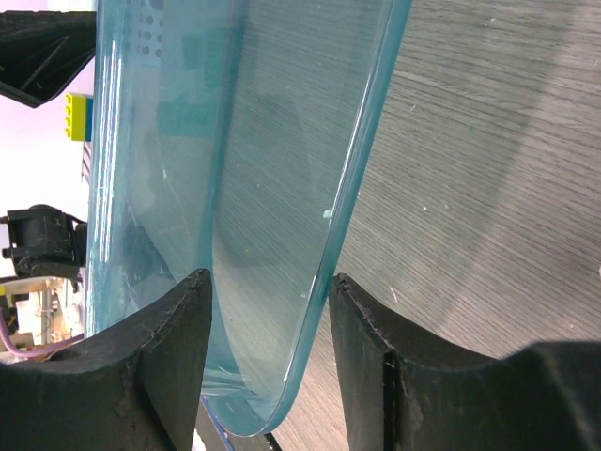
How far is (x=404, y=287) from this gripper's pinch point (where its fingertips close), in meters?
0.097

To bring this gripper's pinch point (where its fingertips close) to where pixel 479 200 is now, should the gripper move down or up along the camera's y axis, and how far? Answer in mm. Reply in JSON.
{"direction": "up", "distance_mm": 31}

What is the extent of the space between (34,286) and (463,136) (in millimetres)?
1408

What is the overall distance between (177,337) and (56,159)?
82.1 cm

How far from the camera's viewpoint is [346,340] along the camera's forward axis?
10.9cm

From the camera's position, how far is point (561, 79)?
0.159 meters

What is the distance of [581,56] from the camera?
0.505ft

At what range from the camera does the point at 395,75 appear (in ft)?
0.709

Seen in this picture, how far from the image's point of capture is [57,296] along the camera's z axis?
118.9 centimetres

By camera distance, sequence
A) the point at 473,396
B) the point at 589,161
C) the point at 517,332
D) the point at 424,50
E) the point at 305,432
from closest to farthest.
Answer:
the point at 473,396 < the point at 589,161 < the point at 517,332 < the point at 424,50 < the point at 305,432

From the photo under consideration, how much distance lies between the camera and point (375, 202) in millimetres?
232

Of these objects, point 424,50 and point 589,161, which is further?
point 424,50

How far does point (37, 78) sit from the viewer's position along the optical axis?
25.4 centimetres

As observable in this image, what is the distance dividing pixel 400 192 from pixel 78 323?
91.7 cm

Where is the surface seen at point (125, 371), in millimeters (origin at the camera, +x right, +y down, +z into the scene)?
(-28, 23, 62)

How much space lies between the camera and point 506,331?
179mm

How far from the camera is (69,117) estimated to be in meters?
0.559

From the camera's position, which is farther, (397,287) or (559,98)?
(397,287)

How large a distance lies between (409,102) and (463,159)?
1.67 inches

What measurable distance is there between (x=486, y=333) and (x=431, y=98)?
113mm

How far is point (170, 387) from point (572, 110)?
167 mm

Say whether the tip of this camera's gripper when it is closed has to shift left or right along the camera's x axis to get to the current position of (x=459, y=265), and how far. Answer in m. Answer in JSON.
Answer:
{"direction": "right", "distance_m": 0.086}

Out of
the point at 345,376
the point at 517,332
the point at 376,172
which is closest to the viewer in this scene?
the point at 345,376

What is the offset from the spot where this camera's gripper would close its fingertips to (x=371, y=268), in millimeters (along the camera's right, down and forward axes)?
(52, 5, 87)

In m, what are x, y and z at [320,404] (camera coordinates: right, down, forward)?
(0.014, 0.122, 0.276)

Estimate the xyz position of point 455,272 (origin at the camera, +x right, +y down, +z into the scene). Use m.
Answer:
(0.073, 0.022, 0.196)

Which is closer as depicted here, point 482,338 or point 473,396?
point 473,396
